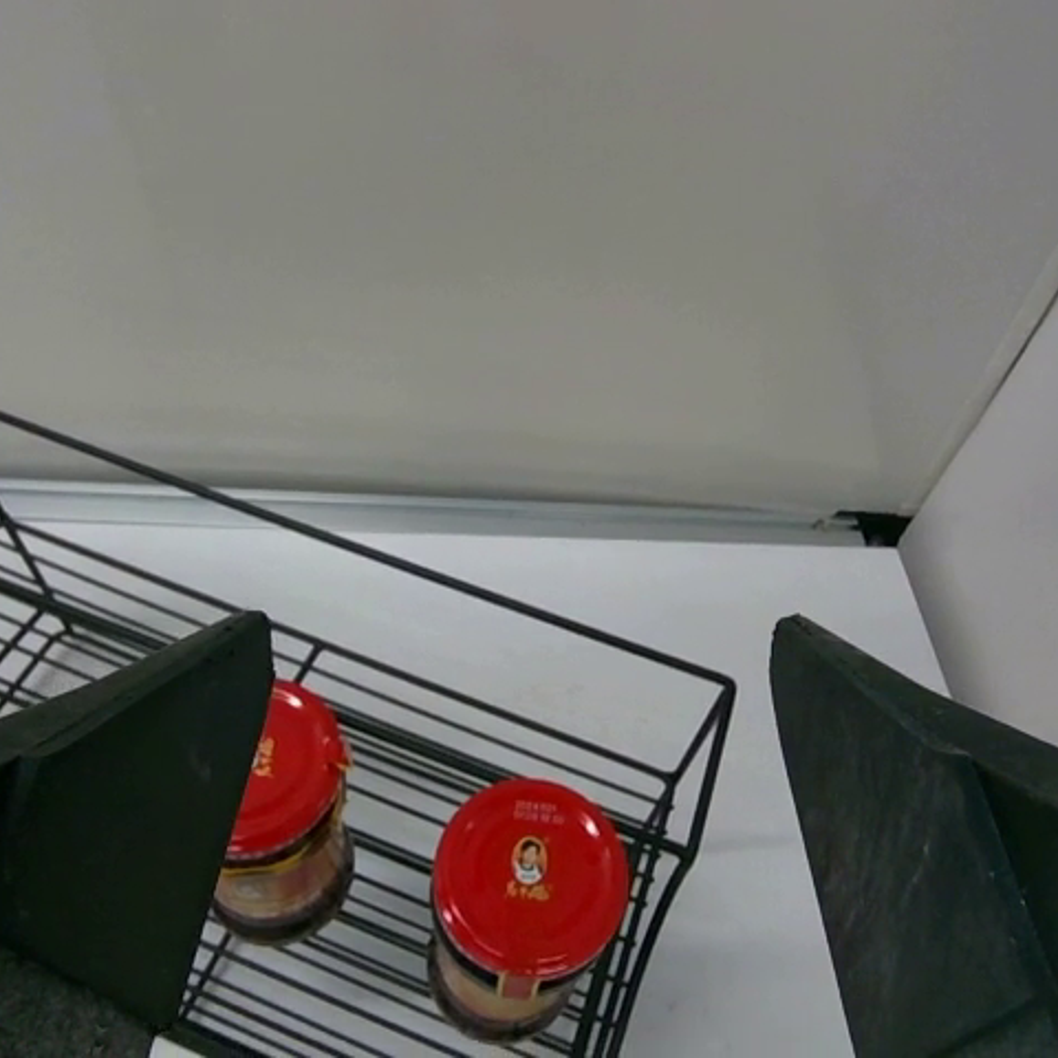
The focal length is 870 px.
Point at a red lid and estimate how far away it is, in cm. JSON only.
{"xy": [527, 865], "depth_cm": 29.1}
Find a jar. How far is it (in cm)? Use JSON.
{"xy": [289, 865], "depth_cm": 30.8}
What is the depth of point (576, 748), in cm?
61.1
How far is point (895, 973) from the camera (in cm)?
9.3
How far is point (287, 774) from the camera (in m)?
0.30
